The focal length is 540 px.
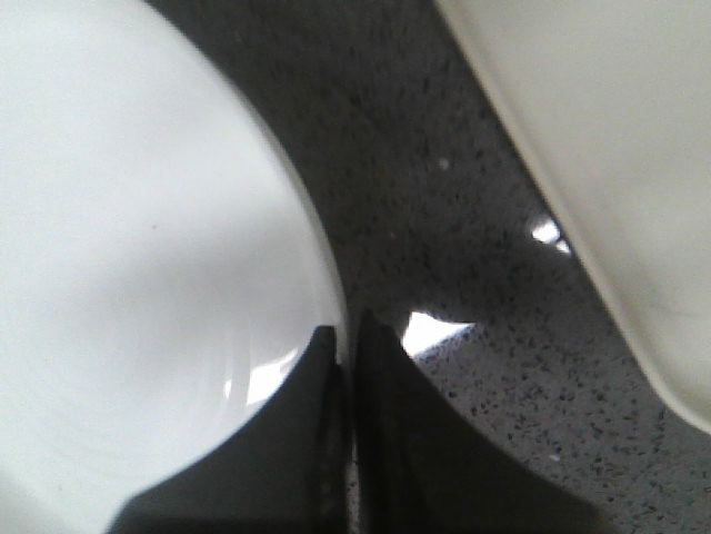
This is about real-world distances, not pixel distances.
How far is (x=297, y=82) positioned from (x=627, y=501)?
16.1cm

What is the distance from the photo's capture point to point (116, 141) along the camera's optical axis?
0.492 ft

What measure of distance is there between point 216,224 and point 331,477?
92mm

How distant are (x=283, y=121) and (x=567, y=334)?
10.7cm

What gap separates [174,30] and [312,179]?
6.2cm

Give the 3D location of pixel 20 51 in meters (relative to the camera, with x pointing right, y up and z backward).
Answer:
(-0.090, 0.051, -0.147)

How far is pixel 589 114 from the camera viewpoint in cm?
14.7

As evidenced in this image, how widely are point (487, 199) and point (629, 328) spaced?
2.02 inches

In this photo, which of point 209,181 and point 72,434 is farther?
point 72,434

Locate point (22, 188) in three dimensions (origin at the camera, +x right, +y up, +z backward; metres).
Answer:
(-0.095, 0.015, -0.157)

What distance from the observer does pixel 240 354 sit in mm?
153

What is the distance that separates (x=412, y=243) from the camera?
167mm

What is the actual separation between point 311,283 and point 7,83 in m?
0.10

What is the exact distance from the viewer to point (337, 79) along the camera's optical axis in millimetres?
163

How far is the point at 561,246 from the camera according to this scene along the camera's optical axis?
158 millimetres

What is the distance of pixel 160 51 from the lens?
0.14 meters

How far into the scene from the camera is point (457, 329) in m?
0.17

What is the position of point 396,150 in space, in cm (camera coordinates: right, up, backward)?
(1.2, 2.7, -16.4)

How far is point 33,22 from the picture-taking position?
0.472 ft
